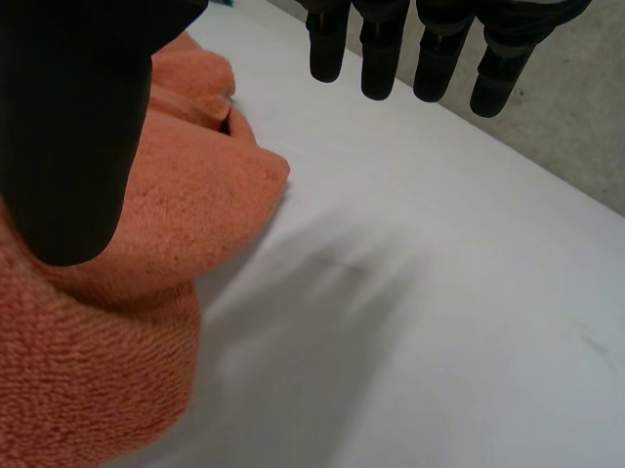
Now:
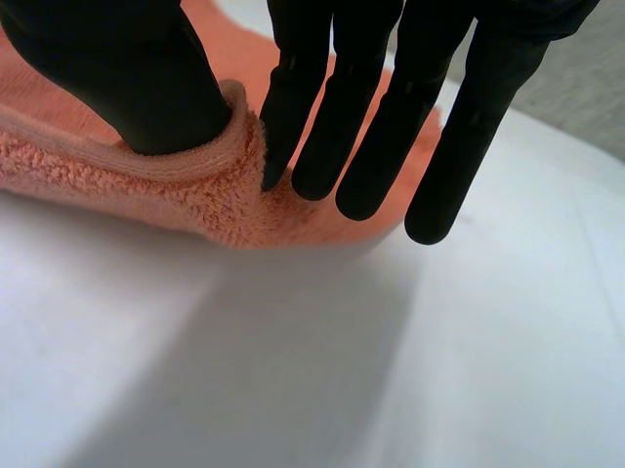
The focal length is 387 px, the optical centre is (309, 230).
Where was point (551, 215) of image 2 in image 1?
out of view
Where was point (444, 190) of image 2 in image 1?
moved
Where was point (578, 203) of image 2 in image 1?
out of view
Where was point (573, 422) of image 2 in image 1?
out of view
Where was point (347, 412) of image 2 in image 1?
out of view
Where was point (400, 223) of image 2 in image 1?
[542, 338]
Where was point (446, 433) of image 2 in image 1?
out of view
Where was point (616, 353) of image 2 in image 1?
out of view
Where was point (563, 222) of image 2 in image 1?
out of view
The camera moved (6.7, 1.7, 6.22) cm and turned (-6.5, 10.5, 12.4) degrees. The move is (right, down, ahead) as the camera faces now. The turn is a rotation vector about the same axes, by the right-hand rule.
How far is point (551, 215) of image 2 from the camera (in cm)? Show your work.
In image 1: out of view, so can't triangulate
Depth ≈ 32.4 cm
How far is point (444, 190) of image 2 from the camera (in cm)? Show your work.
In image 1: it moved, so can't triangulate
Depth ≈ 11.4 cm
